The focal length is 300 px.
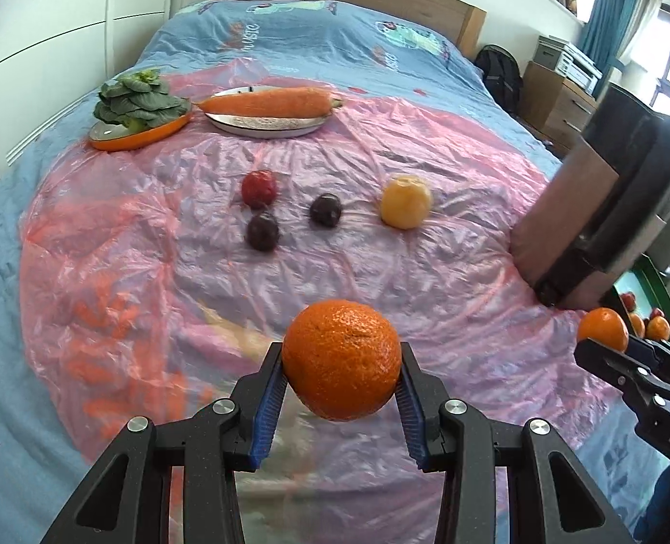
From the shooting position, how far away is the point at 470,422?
0.210ft

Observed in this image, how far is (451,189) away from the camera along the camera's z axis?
0.31 meters

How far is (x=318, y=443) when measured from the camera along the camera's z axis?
141 millimetres

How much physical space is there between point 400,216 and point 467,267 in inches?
3.05

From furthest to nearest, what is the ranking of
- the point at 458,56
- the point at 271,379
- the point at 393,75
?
the point at 458,56
the point at 393,75
the point at 271,379

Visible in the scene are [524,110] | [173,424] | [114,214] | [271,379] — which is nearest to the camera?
[173,424]

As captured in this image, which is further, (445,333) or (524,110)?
(524,110)

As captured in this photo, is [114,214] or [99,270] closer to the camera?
[99,270]

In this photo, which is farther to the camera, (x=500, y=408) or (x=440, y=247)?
(x=440, y=247)

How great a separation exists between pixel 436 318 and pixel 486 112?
35.78 inches

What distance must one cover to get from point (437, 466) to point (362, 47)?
45.83 inches

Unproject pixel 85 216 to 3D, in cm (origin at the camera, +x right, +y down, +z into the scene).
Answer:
(-22.1, -5.0, 19.0)

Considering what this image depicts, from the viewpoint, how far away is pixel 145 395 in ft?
0.43

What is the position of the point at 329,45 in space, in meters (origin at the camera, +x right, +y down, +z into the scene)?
(-0.020, -0.781, 0.802)

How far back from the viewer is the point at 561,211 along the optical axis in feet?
0.74

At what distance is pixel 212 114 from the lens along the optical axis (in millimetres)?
332

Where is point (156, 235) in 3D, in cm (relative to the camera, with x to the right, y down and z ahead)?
(-13.9, -2.8, 19.9)

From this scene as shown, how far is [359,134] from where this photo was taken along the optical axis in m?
0.37

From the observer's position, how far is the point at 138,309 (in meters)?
0.16

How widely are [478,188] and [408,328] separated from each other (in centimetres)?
22.0

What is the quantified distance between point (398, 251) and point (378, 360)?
169 millimetres

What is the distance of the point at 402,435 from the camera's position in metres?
0.15

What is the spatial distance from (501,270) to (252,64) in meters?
0.55
